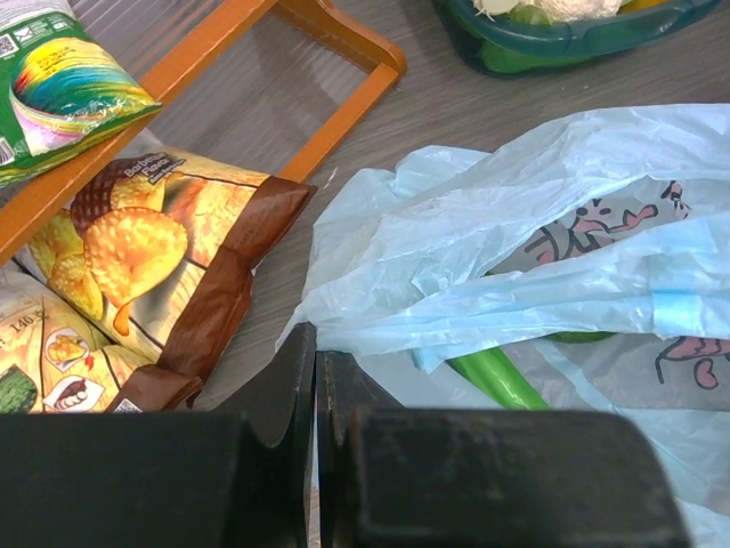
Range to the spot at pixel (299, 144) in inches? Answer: around 17.0 inches
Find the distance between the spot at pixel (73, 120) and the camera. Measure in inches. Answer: around 9.5 inches
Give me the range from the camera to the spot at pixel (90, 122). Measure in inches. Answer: around 9.6 inches
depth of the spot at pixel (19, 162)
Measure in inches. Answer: around 9.1 inches
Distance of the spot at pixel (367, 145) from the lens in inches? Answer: around 17.6 inches
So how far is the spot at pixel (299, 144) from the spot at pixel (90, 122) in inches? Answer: around 8.2 inches
